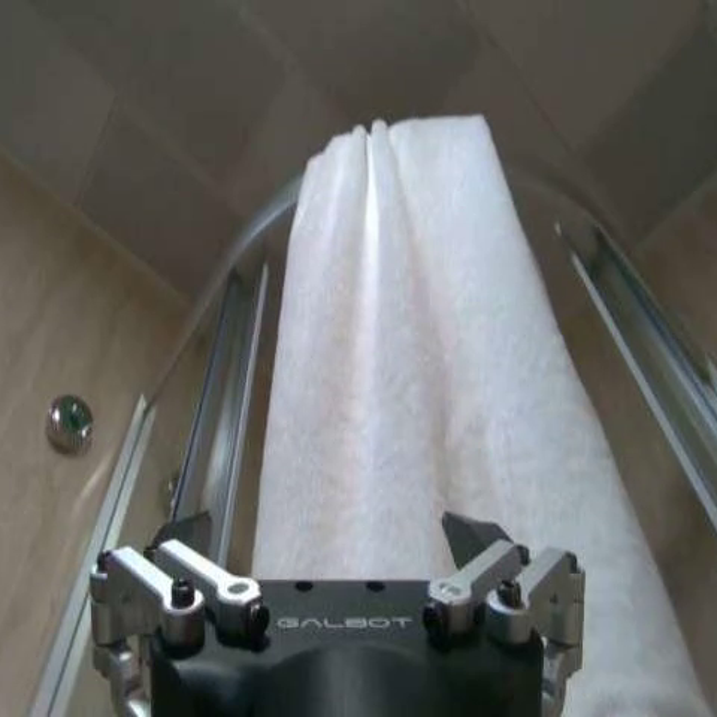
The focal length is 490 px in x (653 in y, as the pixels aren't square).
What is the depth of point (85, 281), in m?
1.181
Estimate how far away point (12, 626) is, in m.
0.759
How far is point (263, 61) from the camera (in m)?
1.058
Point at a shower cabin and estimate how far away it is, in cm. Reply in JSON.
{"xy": [692, 448], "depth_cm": 55.4}
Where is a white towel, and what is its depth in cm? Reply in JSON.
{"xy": [429, 396], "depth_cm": 37.5}
